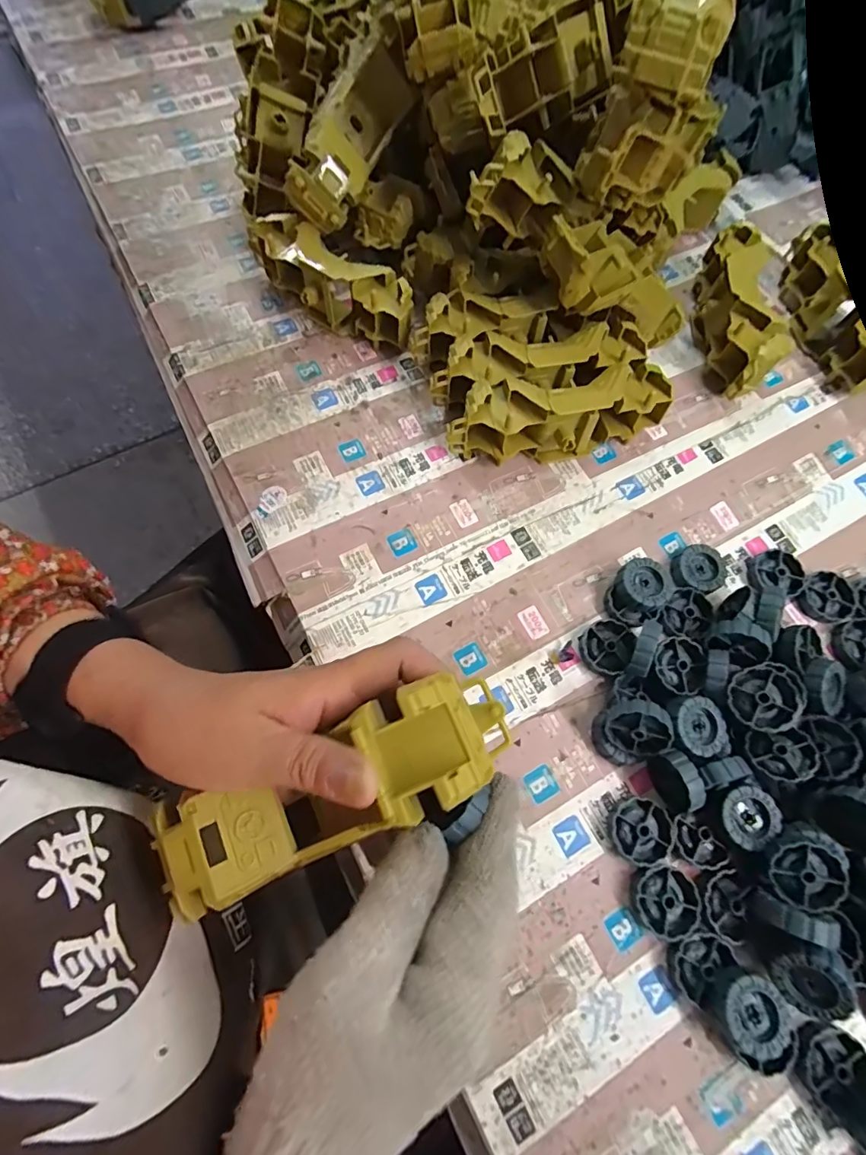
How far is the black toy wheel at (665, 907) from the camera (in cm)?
30.5
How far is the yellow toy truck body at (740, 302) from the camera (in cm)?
43.9
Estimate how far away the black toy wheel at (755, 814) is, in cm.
30.8
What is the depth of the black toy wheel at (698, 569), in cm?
37.6
